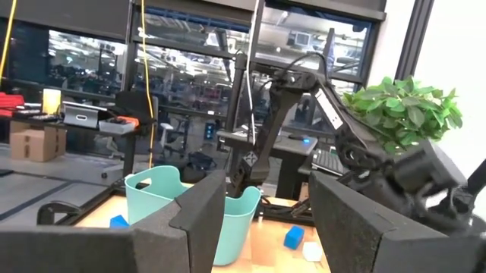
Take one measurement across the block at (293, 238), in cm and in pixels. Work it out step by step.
Real span ≈ 5.6 cm
Endpoints: (290, 248), (297, 226)
Span in pixels = √((297 − 290)² + (248 − 226)²) = 23 px
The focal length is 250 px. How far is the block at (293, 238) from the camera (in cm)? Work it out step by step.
Distance = focal length × real span ÷ span in pixels = 250 × 5.6 ÷ 23 = 60.9 cm
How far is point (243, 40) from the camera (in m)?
3.273
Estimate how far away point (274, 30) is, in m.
3.308
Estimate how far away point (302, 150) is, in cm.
112.9
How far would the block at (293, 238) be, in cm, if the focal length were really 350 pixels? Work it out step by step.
Distance = focal length × real span ÷ span in pixels = 350 × 5.6 ÷ 23 = 85.2 cm
